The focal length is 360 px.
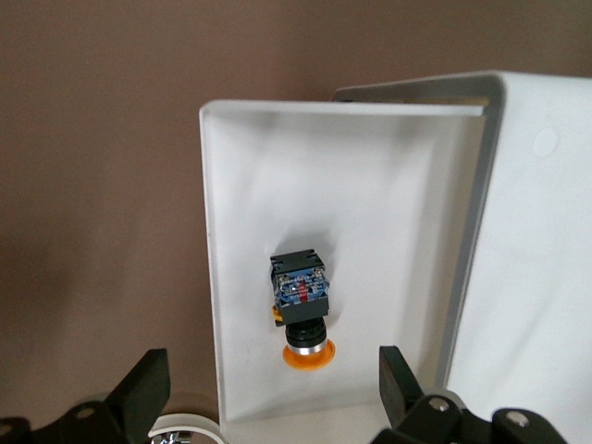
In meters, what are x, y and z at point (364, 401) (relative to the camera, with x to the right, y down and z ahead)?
(0.061, 0.163, 0.324)

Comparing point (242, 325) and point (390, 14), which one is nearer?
point (242, 325)

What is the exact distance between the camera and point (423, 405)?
0.342ft

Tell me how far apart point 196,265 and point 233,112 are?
315 millimetres

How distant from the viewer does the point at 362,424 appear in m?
0.311

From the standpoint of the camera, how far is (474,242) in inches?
7.44

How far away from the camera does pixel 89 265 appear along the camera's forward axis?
44.7 centimetres

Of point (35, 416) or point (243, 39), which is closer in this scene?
point (243, 39)

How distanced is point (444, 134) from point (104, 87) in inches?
14.01

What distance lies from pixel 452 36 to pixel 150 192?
16.56 inches

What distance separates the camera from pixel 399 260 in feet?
0.870

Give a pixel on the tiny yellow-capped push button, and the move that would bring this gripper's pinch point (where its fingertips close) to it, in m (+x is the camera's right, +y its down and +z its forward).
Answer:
(300, 310), offset (0.012, -0.008, 0.048)

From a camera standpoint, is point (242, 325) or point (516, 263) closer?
point (516, 263)

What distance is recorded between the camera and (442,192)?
0.242 m

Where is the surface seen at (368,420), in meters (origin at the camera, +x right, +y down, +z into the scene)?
(0.062, 0.174, 0.314)

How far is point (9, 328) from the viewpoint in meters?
0.455

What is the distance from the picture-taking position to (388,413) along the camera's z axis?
13.4cm

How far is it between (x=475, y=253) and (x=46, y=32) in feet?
1.448
